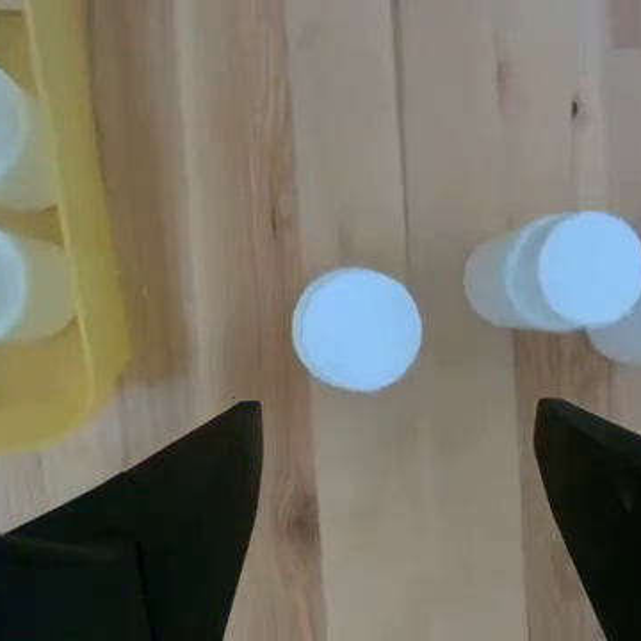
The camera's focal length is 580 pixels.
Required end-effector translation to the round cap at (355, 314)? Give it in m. 0.010 m to the left, 0.001 m up and 0.063 m forward
